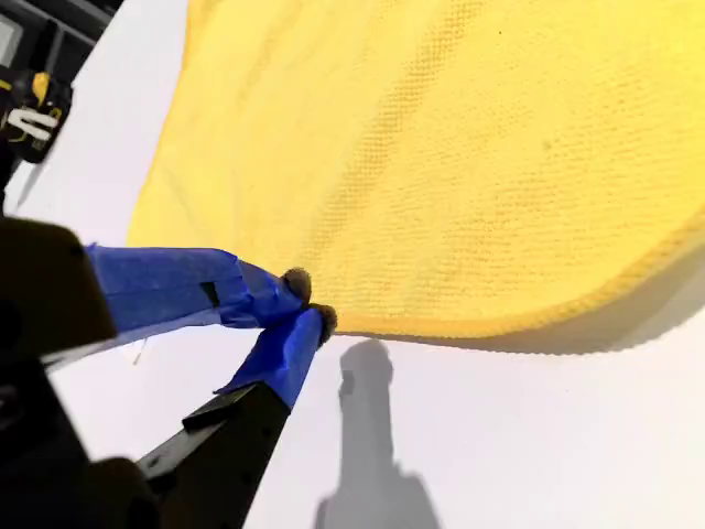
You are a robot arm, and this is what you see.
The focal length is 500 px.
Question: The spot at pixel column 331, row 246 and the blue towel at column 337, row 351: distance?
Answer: blue towel not visible

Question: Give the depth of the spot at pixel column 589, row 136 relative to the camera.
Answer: 4.9 in

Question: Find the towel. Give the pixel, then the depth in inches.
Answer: column 442, row 143, 6.2 in

